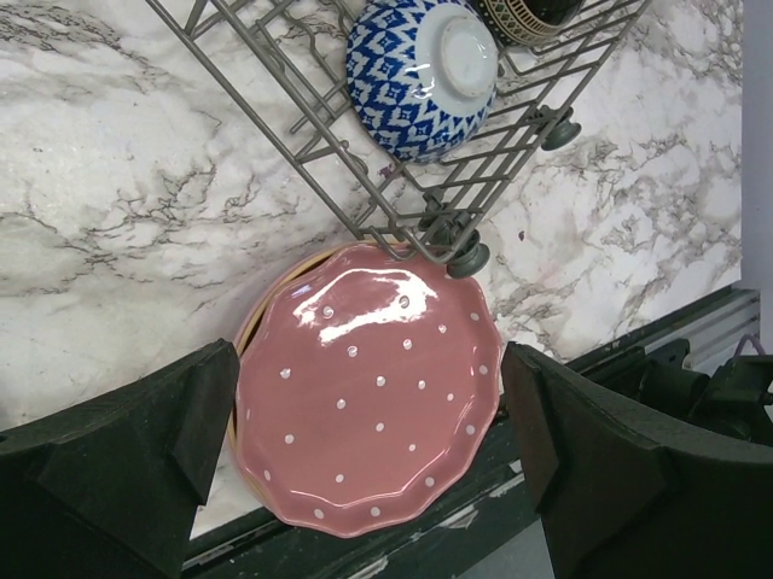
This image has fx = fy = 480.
right or left: gripper position relative to the patterned bowl at <419, 54> in the photo?
left
What should the robot do to move the patterned bowl at <419, 54> to where the pink plate at <368, 386> is? Give the distances along the camera's left/right, up/down and forward/back. [cm]
left: 3.2cm, down: 20.9cm, forward: 3.2cm
